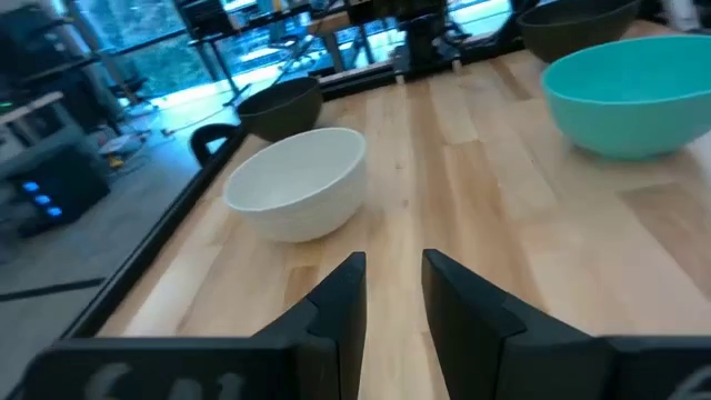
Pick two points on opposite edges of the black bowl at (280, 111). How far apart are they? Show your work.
True size ≈ 13.3 cm
Edge pixels: (242, 124), (321, 97)
Apparent size = √((321 - 242)² + (124 - 97)²) = 83 px
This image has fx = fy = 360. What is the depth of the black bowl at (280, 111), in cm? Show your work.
Distance from the camera = focal length · true size / apparent size = 360 · 13.3 / 83 = 57.7 cm
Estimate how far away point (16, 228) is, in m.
3.013
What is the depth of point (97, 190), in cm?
325.3
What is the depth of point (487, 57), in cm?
66.5
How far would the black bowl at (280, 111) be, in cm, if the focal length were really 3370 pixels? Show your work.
Distance from the camera = focal length · true size / apparent size = 3370 · 13.3 / 83 = 540.0 cm
